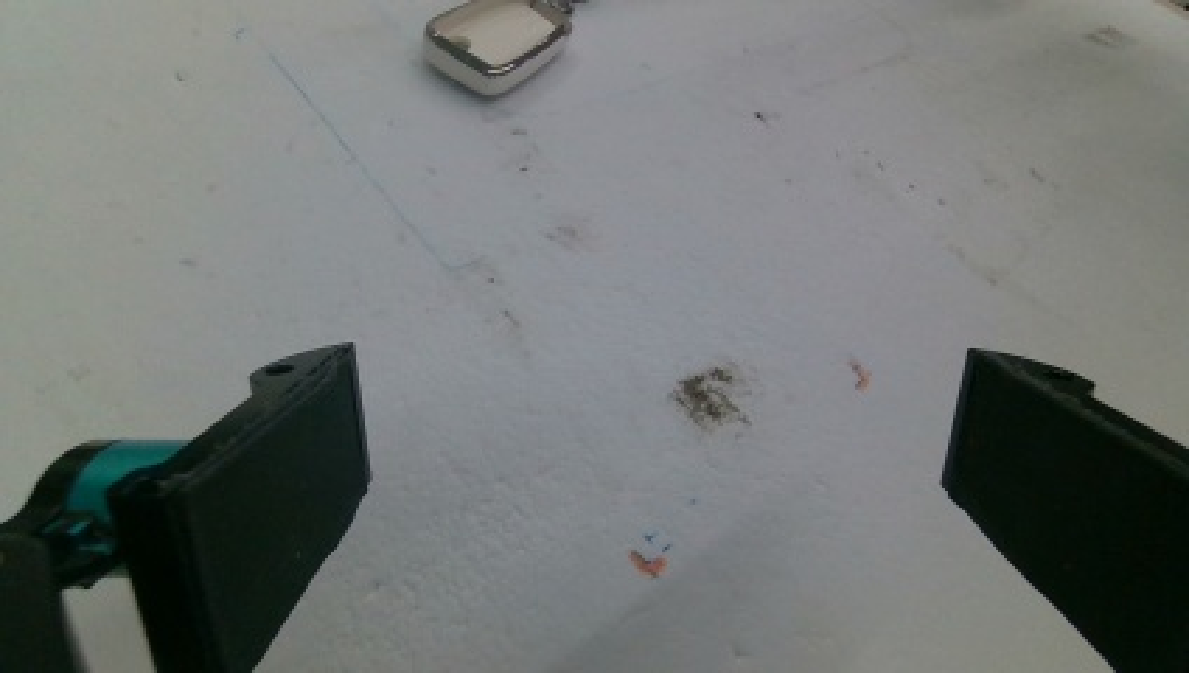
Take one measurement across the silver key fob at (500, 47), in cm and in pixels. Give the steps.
Physical size ~ 5.9 cm
Endpoints: (424, 47), (562, 47)
Size in the image = 562 - 424 = 138 px
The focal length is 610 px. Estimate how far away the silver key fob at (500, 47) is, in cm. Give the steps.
Distance = focal length * physical size / size in the image = 610 * 5.9 / 138 = 26.1 cm
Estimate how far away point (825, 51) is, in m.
0.331
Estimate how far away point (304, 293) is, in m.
0.177
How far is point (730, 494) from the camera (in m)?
0.167
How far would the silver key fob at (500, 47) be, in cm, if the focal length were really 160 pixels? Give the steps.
Distance = focal length * physical size / size in the image = 160 * 5.9 / 138 = 6.8 cm
